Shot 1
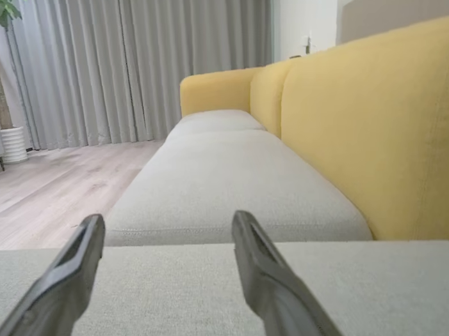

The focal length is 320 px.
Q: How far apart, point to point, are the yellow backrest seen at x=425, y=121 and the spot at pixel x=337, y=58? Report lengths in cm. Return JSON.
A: {"result_cm": 46}
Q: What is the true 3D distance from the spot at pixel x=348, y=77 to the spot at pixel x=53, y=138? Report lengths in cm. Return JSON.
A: {"result_cm": 362}
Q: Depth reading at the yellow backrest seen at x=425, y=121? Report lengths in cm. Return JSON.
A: {"result_cm": 55}
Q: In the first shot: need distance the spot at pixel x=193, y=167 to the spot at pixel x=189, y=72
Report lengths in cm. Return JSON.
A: {"result_cm": 284}
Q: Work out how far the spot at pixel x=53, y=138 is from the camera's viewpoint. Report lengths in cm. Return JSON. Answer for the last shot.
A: {"result_cm": 358}
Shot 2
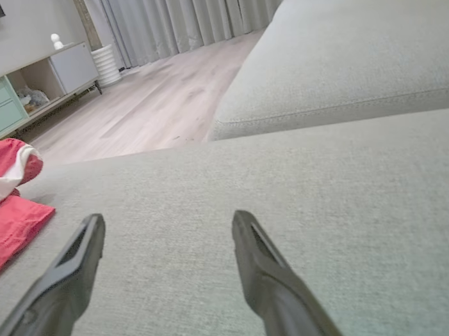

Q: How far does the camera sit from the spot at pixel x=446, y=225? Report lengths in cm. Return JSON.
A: {"result_cm": 19}
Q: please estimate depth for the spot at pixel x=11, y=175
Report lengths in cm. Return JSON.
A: {"result_cm": 30}
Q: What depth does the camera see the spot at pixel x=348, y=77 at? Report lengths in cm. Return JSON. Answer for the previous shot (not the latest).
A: {"result_cm": 83}
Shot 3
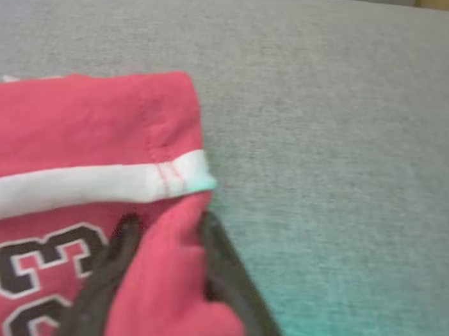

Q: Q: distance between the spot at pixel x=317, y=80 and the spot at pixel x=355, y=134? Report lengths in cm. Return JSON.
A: {"result_cm": 3}
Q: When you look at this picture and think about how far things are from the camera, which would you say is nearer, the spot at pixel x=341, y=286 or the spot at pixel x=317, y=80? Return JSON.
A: {"result": "spot at pixel x=341, y=286"}
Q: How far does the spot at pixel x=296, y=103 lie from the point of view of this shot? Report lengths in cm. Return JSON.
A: {"result_cm": 14}
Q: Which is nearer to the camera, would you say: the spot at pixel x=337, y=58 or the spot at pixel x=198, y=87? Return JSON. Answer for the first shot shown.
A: {"result": "spot at pixel x=337, y=58"}
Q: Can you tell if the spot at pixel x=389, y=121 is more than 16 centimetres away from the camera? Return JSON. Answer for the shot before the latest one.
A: {"result": true}
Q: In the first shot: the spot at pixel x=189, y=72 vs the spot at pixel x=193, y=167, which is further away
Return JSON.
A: {"result": "spot at pixel x=189, y=72"}
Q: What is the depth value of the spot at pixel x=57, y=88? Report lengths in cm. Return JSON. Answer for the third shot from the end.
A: {"result_cm": 345}
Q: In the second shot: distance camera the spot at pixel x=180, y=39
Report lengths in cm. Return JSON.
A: {"result_cm": 354}
